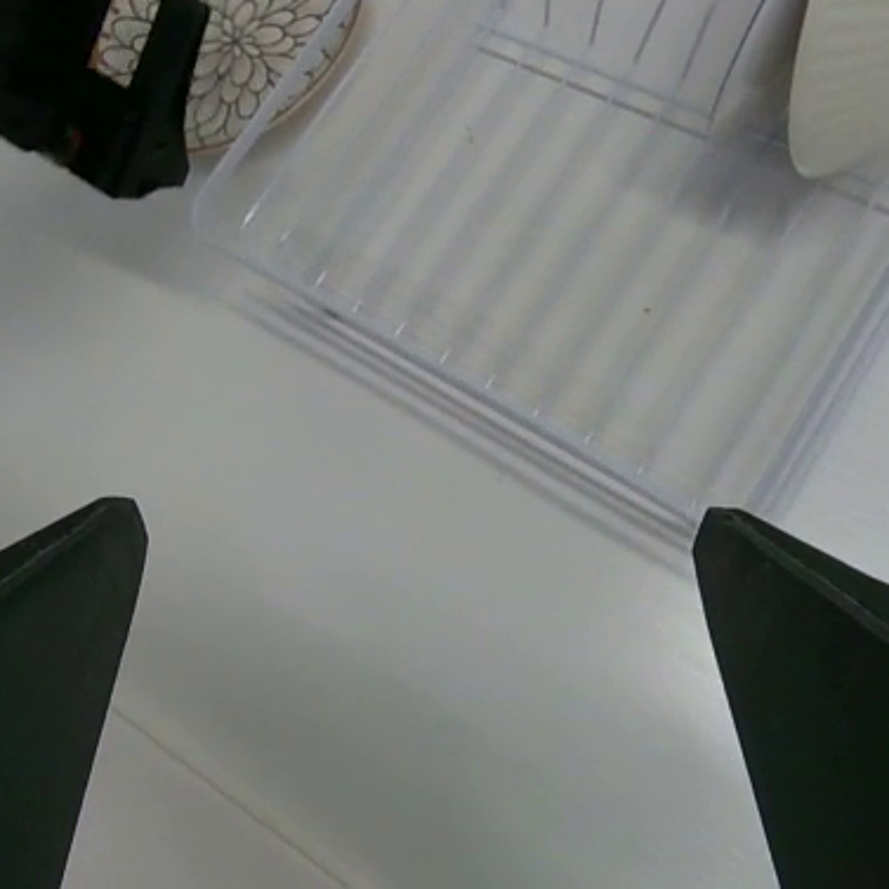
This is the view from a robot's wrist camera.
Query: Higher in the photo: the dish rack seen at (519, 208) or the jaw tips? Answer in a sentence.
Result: In the photo, the dish rack seen at (519, 208) appears higher than the jaw tips.
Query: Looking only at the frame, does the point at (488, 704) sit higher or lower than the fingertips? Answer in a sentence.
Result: In the frame, the point at (488, 704) appears lower than the fingertips.
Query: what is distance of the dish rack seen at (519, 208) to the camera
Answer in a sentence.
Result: That's 53.2 cm.
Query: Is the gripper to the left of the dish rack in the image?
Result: yes
